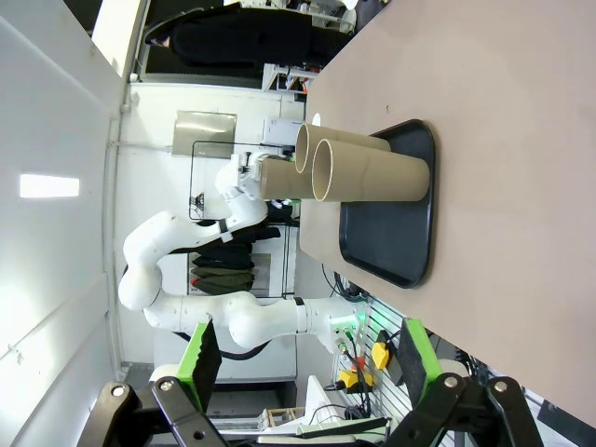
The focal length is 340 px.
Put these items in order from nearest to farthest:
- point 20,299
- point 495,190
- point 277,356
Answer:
point 495,190, point 20,299, point 277,356

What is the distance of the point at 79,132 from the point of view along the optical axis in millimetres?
2588

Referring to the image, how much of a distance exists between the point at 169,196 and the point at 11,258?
245.8 centimetres

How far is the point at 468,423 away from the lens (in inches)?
3.46

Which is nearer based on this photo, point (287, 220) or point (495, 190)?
point (495, 190)

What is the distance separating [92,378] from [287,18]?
158.61 inches

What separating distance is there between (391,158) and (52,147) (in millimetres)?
2745

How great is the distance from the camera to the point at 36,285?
200.5cm

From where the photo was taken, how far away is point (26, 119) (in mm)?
1638

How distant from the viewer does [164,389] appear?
0.092 m

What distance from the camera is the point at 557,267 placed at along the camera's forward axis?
0.256 meters

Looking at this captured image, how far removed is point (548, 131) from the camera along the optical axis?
0.263 metres

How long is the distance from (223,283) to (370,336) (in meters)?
3.267

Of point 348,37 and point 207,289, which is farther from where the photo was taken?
point 207,289

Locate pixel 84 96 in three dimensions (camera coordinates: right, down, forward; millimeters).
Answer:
(-2023, -1292, 2507)

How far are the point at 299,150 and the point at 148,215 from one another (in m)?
3.868

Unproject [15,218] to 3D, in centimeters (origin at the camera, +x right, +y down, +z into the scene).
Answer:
(-191.2, -11.1, 167.8)

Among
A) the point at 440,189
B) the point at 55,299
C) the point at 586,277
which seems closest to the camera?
the point at 586,277

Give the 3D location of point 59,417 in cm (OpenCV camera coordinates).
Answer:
(-213.0, 160.7, 210.1)

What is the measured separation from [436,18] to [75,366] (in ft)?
12.194

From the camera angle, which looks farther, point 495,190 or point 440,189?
point 440,189

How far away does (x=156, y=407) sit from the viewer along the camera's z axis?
0.295 ft

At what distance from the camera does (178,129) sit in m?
3.877
